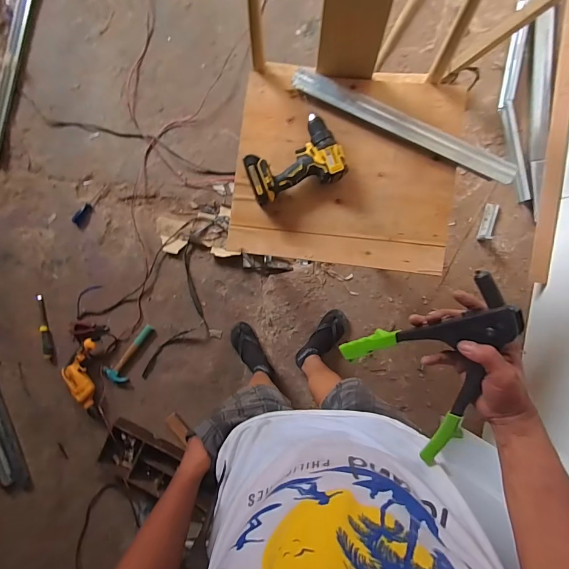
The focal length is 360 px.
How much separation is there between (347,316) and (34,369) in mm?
1349

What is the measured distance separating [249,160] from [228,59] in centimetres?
73.0

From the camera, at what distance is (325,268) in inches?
52.86

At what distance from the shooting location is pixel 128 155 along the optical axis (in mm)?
1373

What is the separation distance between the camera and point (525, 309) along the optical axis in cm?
134.5

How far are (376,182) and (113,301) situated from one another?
107.0cm

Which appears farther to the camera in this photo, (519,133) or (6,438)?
(6,438)

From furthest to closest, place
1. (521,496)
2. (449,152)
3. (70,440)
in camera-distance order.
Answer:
(70,440) → (449,152) → (521,496)

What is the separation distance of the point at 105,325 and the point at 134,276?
23.8cm

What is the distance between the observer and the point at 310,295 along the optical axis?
53.32 inches

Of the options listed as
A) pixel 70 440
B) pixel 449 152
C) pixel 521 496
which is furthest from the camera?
pixel 70 440

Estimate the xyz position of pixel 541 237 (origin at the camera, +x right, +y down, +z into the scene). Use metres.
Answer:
(0.840, -0.152, 1.270)

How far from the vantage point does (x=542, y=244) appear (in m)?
1.280

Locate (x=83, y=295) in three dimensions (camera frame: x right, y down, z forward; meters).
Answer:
(-0.816, 0.047, 1.375)

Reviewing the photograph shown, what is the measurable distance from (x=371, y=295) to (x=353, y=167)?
577 mm

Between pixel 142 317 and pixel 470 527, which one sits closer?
pixel 470 527

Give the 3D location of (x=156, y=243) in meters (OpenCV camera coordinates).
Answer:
(-0.500, -0.155, 1.347)

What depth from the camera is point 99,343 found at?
1.366 meters

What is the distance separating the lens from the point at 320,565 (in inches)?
9.95

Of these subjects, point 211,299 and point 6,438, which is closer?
point 211,299

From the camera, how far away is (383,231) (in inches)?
36.07

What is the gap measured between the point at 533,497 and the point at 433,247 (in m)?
0.590

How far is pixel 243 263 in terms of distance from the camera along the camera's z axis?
1.341 m
